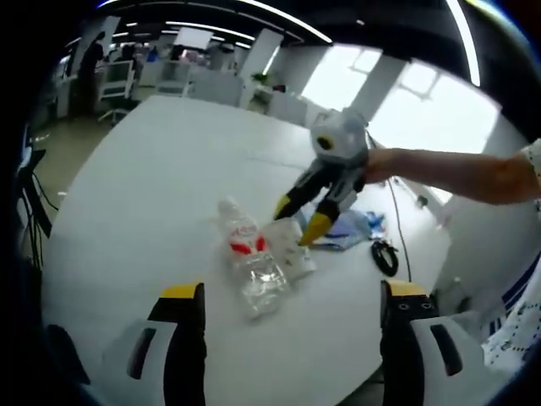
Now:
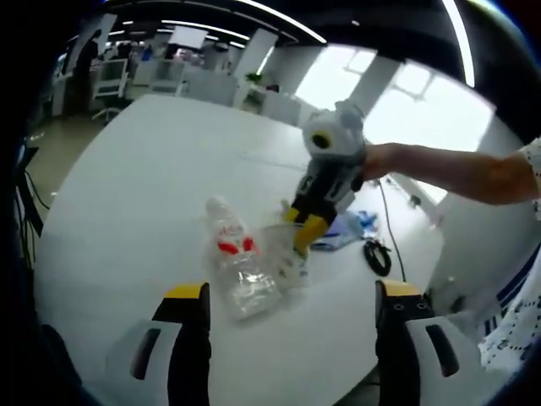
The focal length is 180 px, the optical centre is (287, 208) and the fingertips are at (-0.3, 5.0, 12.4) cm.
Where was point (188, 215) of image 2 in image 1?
[198, 216]
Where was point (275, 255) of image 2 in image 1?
[287, 254]
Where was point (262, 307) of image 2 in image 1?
[273, 306]
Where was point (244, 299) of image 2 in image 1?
[256, 298]
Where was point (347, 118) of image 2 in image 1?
[349, 124]
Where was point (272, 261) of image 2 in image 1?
[283, 260]
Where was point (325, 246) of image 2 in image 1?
[334, 246]
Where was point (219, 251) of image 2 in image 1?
[231, 251]
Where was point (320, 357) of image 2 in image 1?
[326, 355]
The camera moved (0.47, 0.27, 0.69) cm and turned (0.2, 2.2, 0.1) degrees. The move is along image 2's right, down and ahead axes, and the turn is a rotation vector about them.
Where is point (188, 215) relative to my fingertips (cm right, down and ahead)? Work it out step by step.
Match in image 1: (198, 216)
Lens distortion: too large to triangulate
Depth by eye ~ 26.2 cm
Right of the camera ~ -16.1 cm
Down from the camera ~ 1.2 cm
From the fingertips = (right, down, depth) - fingertips = (-16.1, 1.2, 26.2) - (-0.3, 5.0, 12.4) = (-15.8, -3.8, 13.8) cm
If I closed now, would that point be between the fingertips? no
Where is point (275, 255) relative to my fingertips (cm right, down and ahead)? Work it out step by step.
Match in image 1: (287, 254)
Lens distortion: small
With the camera's turn undone = (287, 254) rotated by (-0.2, -2.2, -0.1) degrees = (280, 255)
Shift in x = 280 - 275 = 5 px, too small to triangulate
Depth by eye ~ 22.3 cm
Right of the camera ~ -1.5 cm
Down from the camera ~ 6.0 cm
From the fingertips = (right, down, depth) - fingertips = (-1.5, 6.0, 22.3) - (-0.3, 5.0, 12.4) = (-1.2, 1.0, 9.9) cm
If I closed now, would that point be between the fingertips? no
